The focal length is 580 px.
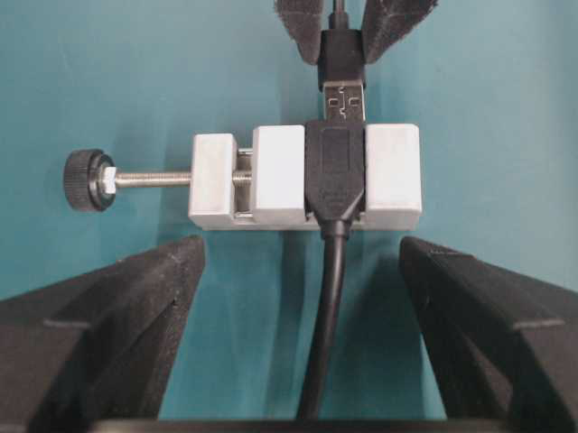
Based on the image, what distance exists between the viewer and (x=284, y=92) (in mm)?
199

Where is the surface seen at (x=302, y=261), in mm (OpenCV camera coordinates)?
(7, 15, 181)

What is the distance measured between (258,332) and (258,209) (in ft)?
0.133

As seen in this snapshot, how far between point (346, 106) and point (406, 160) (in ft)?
0.081

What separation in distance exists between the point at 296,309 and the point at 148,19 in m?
0.122

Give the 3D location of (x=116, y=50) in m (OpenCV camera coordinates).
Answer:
(-0.060, -0.061, 0.212)

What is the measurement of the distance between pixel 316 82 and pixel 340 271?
0.074 metres

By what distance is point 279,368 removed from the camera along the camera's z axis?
0.172m

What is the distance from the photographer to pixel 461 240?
6.98 inches

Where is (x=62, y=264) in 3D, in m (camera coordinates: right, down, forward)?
(-0.071, 0.017, 0.189)

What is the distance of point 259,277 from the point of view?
0.181 m

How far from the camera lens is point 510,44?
7.68 inches

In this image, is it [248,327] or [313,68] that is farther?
[313,68]

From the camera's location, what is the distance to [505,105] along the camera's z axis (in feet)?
0.619

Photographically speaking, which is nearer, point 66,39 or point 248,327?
point 248,327

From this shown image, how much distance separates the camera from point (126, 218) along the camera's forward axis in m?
0.192

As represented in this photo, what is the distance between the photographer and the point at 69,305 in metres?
0.088

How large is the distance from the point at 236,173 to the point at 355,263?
46 millimetres

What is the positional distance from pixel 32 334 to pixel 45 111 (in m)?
0.148

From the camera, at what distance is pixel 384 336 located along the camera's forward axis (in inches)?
6.73

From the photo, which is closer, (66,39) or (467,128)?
(467,128)
